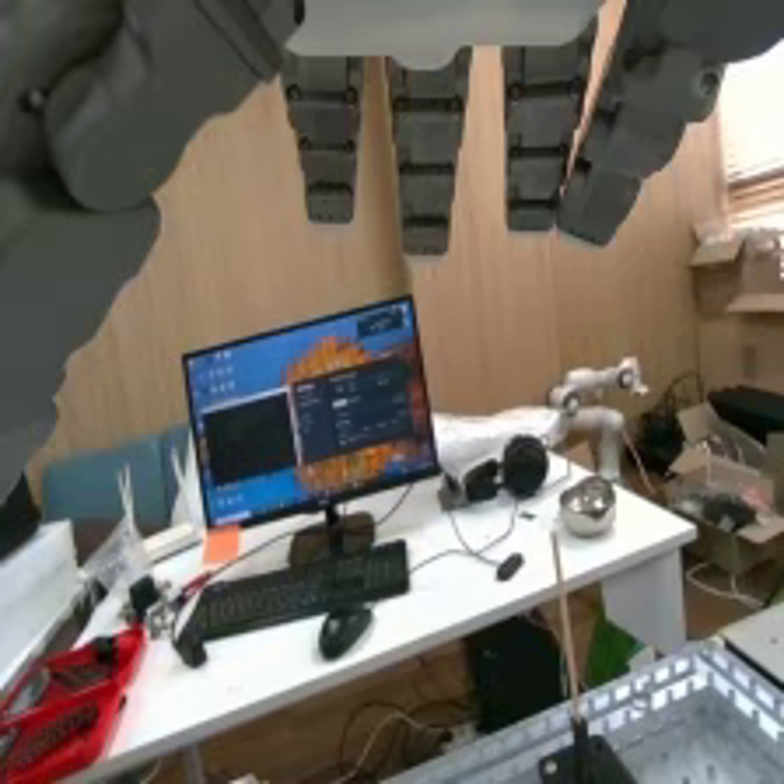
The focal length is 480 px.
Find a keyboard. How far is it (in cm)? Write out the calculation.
Location: (225, 607)
Edges: (191, 616), (406, 567)
Size in the image = sqrt((406 - 191)**2 + (616 - 567)**2) = 221 px
True size ~ 44.0 cm
Depth = focal length * true size / size in the image = 480 * 44.0 / 221 = 95.6 cm
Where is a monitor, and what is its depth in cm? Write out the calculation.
Location: (330, 411)
Edges: (196, 452), (428, 417)
Size in the image = sqrt((428 - 196)**2 + (452 - 417)**2) = 235 px
True size ~ 54.0 cm
Depth = focal length * true size / size in the image = 480 * 54.0 / 235 = 110.3 cm
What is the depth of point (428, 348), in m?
2.705
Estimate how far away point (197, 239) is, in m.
2.658
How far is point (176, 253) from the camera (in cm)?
263.5
